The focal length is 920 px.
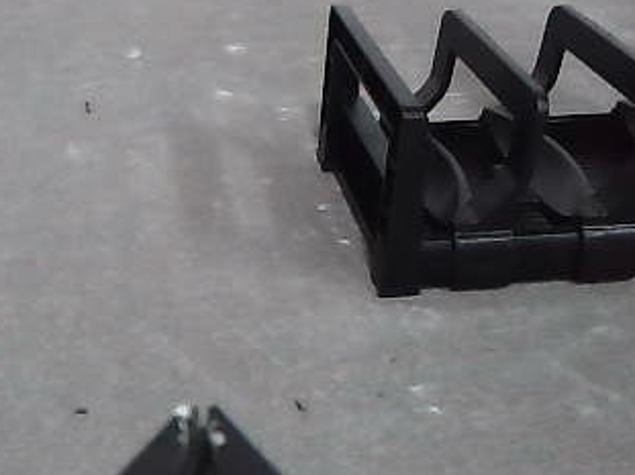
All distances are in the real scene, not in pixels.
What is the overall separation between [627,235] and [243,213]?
0.159 m

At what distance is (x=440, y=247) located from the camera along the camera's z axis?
1.229ft

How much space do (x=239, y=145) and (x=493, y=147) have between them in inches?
4.93

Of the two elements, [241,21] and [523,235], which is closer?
[523,235]

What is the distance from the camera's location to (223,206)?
1.397ft

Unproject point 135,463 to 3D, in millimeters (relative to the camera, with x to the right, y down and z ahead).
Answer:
(-21, 27, 108)

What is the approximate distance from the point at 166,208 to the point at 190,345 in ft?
0.333

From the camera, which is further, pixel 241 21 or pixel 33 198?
pixel 241 21

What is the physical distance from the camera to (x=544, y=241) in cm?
38.3

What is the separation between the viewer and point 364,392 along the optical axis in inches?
12.71

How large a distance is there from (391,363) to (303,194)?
0.416ft

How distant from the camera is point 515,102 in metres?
0.372

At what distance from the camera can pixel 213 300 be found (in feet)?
1.186

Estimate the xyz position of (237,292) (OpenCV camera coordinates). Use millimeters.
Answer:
(-32, 22, 367)

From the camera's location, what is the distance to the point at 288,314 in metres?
0.358

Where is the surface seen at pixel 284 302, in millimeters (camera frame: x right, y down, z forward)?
(-13, 26, 364)

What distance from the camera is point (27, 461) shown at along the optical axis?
28.0 centimetres

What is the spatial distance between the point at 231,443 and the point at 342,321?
0.244 metres

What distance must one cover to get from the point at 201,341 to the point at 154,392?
3.3 cm

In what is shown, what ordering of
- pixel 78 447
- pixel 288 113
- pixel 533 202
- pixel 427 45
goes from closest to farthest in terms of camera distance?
pixel 78 447, pixel 533 202, pixel 288 113, pixel 427 45

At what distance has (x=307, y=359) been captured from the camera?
1.101 ft

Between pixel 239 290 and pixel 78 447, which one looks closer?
pixel 78 447

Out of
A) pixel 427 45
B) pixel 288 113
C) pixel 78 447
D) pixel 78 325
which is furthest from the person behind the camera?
pixel 427 45
